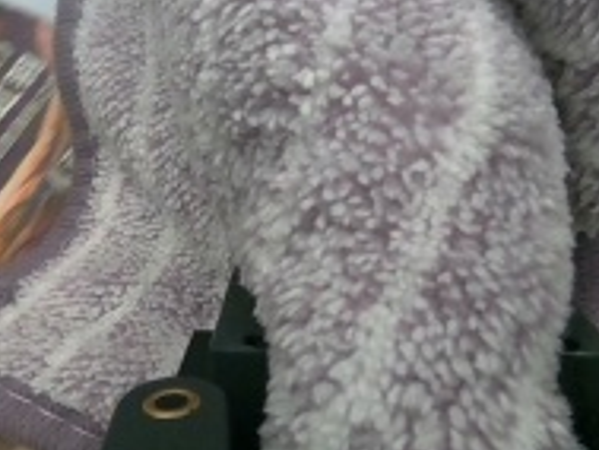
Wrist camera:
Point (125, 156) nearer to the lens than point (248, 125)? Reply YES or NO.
NO.
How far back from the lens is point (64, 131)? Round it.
Maybe 5 inches.
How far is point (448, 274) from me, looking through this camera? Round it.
Roughly 3 inches from the viewpoint.
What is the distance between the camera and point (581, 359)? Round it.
Looks like 3 inches.
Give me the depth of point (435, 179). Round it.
The camera is 3 inches from point (435, 179).
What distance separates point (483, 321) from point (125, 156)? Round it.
~3 inches
